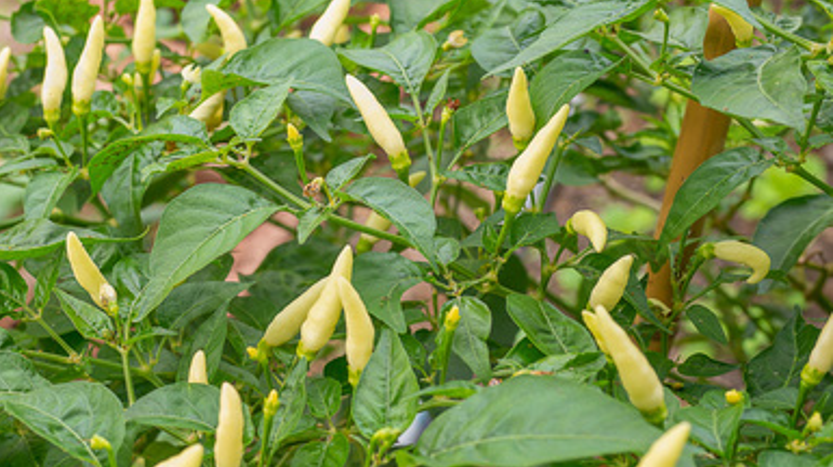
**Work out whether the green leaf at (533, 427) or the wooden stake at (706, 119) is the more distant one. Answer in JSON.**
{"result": "wooden stake"}

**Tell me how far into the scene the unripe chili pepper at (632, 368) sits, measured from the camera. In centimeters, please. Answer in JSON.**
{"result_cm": 52}

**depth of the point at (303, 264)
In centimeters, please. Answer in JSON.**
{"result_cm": 78}

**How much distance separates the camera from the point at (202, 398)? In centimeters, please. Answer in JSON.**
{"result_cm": 57}

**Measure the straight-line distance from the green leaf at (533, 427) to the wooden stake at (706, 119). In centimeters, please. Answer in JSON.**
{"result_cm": 31}

